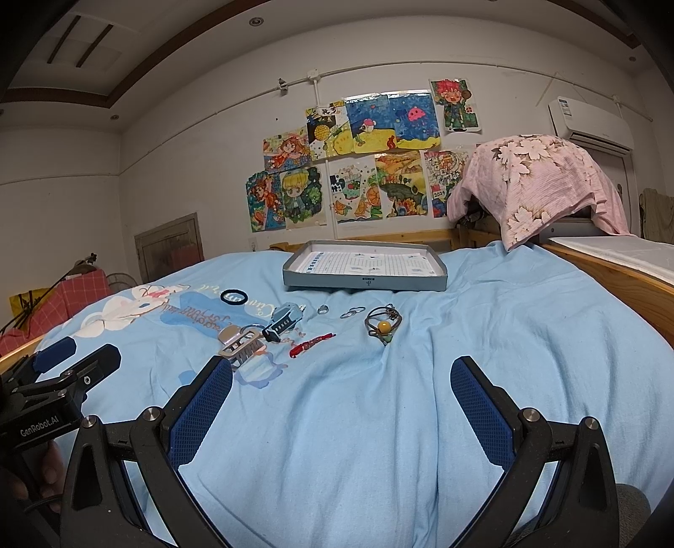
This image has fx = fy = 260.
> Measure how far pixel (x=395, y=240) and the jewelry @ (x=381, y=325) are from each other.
108.2 cm
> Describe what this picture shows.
A gripper is held over a bed with a light blue cover, where small accessories and a shallow grey tray are laid out in front of a wall of colorful children's drawings.
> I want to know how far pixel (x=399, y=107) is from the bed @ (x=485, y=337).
141.4 cm
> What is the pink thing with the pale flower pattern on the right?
It is a piece of floral fabric draped over something.
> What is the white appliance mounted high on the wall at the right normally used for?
It is normally used to cool or heat the air in a room.
